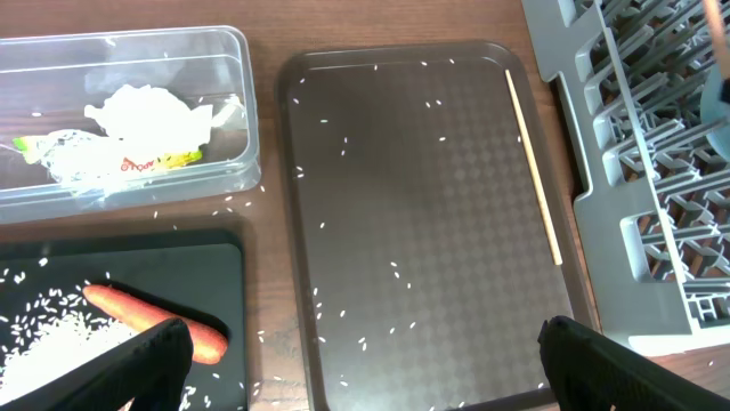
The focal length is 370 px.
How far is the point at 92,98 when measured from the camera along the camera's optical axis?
37.3 centimetres

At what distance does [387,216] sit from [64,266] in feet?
1.036

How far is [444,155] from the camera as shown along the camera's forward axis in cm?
42.0

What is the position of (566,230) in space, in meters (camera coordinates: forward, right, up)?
(0.412, 0.223, -0.027)

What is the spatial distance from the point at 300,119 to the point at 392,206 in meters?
0.140

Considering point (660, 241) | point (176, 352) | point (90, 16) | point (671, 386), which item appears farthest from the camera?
point (90, 16)

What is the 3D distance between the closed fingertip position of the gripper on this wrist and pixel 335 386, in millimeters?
292

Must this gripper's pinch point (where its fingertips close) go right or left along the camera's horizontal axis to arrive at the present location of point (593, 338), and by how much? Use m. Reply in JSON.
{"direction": "right", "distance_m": 0.049}

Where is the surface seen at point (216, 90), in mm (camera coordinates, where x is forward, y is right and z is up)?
(393, -161, 123)

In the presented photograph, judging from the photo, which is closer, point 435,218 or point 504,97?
point 435,218

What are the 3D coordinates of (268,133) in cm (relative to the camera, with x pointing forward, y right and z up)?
(40.2, -10.7, 7.9)

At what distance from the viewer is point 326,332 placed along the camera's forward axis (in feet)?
1.187

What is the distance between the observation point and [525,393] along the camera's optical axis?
37.1 cm

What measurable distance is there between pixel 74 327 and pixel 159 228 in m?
0.112

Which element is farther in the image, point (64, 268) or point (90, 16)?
point (90, 16)

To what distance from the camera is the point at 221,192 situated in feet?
1.228

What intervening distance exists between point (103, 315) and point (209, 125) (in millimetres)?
206

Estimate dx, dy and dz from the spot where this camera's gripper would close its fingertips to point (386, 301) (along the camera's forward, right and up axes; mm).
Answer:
(280, 20, -63)

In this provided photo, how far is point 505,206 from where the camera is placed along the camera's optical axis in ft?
1.362

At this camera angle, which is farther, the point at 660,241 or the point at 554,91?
the point at 554,91

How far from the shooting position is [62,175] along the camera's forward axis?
1.119 ft

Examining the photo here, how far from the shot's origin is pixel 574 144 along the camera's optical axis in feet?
1.405

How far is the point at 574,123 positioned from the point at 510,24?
162 millimetres

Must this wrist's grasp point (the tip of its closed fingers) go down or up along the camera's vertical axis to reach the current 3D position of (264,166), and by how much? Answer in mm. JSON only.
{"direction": "up", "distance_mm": 76}

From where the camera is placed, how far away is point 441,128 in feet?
1.401

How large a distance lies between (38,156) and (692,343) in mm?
664

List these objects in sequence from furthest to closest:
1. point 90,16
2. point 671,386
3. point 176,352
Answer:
point 90,16
point 176,352
point 671,386
